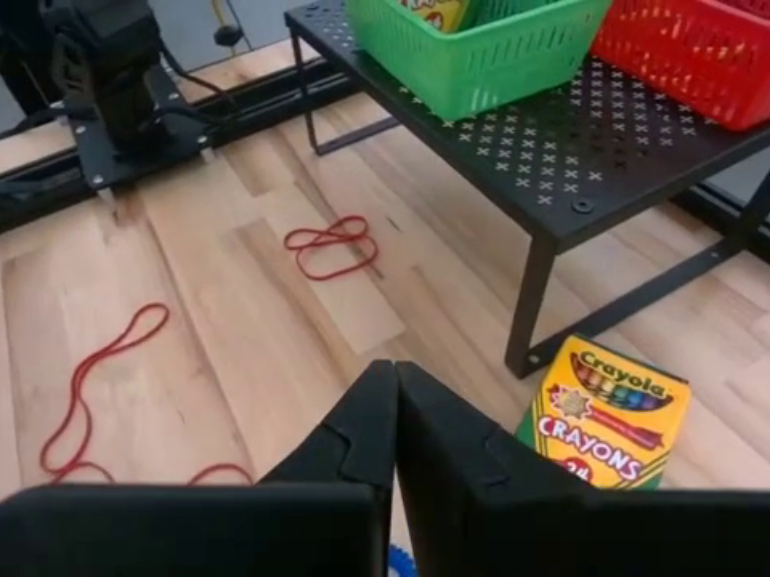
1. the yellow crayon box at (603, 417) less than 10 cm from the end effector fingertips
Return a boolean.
false
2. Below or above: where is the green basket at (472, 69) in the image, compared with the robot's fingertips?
above
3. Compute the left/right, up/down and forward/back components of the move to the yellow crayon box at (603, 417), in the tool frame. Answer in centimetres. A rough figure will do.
right 13 cm / down 11 cm / forward 15 cm
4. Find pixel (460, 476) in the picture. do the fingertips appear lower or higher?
higher
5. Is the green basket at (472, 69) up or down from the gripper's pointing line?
up
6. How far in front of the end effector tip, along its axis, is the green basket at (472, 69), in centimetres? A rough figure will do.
19 cm
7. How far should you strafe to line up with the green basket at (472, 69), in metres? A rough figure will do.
right 0.05 m
